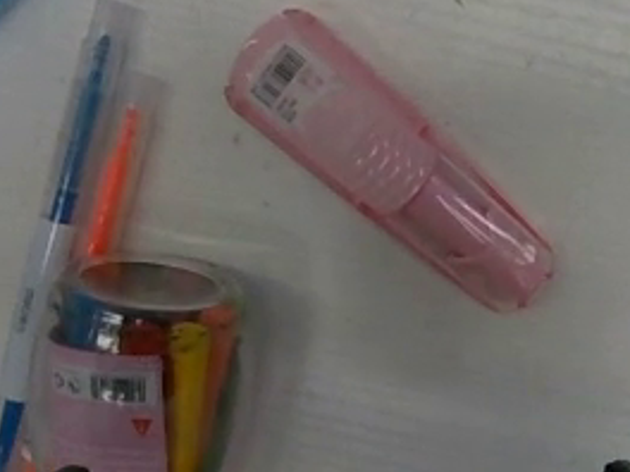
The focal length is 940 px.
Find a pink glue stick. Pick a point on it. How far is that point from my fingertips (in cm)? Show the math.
Where the fingertips would meet: at (346, 466), depth ≈ 14.9 cm
Pink glue stick: at (301, 87), depth ≈ 20.3 cm
Forward = object depth - fingertip depth = 20.3 - 14.9 = 5.4 cm
Right of the fingertips ≈ -1.0 cm
Down from the fingertips ≈ -7.5 cm
Straight-line distance = sqrt(forward^2 + right^2 + down^2) = sqrt(5.4^2 + (-1.0)^2 + (-7.5)^2) = 9.3 cm
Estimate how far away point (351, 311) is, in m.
0.228
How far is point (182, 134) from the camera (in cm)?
22.2
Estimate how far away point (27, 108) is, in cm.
22.5
